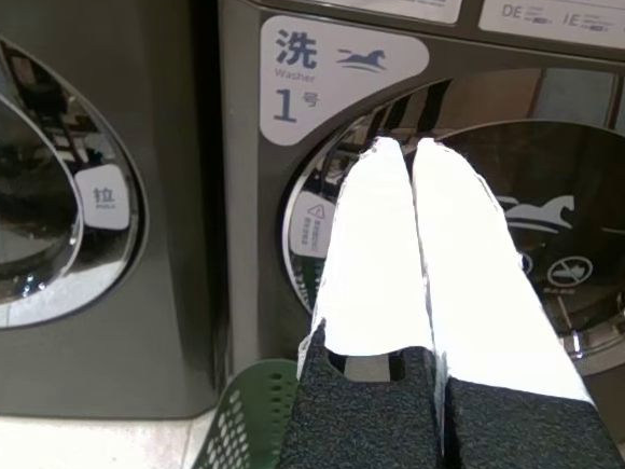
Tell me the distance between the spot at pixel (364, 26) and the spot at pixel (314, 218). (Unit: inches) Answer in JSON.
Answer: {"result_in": 9.8}
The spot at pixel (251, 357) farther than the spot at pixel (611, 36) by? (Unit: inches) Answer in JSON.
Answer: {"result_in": 19.3}
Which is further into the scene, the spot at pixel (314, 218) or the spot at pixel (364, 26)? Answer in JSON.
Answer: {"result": "spot at pixel (314, 218)"}
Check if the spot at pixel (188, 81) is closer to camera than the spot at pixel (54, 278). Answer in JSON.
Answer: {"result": true}
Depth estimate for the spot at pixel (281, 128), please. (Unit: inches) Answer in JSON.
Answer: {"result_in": 27.2}
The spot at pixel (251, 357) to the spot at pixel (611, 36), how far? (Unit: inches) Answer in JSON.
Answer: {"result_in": 27.0}
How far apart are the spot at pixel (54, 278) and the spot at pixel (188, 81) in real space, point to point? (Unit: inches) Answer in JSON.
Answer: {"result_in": 14.2}
